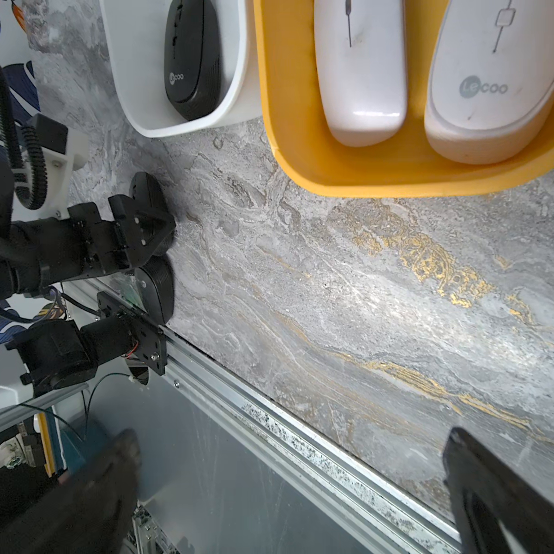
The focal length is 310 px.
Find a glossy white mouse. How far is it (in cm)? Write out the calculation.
Pixel: (360, 27)
Endpoints: (318, 74), (405, 70)
Span in pixels = sqrt((405 - 318)**2 + (74 - 70)**2) = 87 px
Actual span ~ 5.3 cm
Depth = focal length * actual span / span in pixels = 310 * 5.3 / 87 = 18.9 cm
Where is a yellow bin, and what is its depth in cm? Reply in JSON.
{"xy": [338, 166], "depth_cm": 20.1}
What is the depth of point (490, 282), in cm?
19.5
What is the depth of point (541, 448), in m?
0.20
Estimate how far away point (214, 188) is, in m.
0.32
